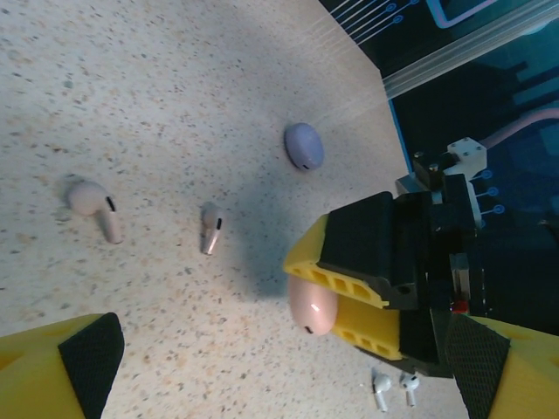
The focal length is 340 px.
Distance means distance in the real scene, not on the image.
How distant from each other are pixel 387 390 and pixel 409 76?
2.243ft

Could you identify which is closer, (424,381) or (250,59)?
(250,59)

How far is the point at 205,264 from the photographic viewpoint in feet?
0.693

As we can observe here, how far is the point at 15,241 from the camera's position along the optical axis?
13.7cm

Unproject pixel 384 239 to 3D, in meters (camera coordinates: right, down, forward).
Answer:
(0.051, 0.015, 0.165)

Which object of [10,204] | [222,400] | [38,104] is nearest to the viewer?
[10,204]

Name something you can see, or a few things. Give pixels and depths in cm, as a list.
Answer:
- purple case (303,145): 32.6 cm

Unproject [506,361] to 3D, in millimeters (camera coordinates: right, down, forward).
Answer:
(47, 31, 69)

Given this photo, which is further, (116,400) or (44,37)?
(44,37)

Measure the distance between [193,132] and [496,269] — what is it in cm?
19.7

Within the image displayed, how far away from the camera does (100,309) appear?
15.5 centimetres

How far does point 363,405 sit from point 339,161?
0.269 meters

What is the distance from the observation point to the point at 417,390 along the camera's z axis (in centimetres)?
40.6

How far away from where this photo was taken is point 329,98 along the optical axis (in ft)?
1.535

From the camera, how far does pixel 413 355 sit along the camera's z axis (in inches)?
7.22

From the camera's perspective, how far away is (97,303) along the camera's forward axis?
155mm

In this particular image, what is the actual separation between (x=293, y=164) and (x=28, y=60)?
22.0 cm

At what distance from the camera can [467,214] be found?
151 mm
